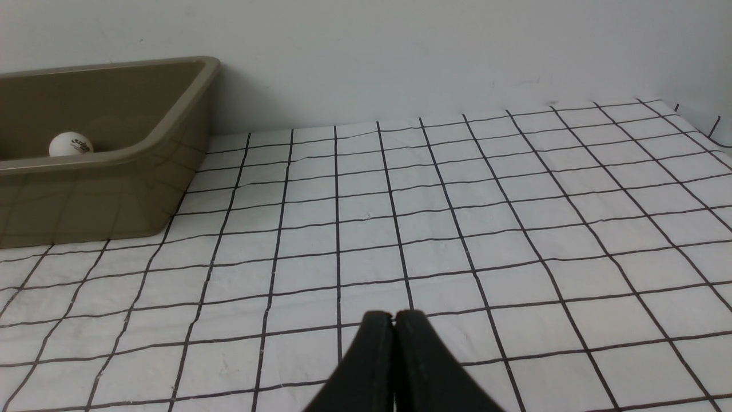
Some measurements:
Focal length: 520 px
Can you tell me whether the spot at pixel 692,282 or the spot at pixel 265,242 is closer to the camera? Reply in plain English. From the camera's viewpoint, the closer of the spot at pixel 692,282 and the spot at pixel 265,242 is the spot at pixel 692,282.
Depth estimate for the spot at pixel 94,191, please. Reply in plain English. The scene depth at the spot at pixel 94,191 is 15.6 inches.
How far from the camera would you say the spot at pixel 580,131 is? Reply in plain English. In camera coordinates, the spot at pixel 580,131 has a depth of 20.6 inches.
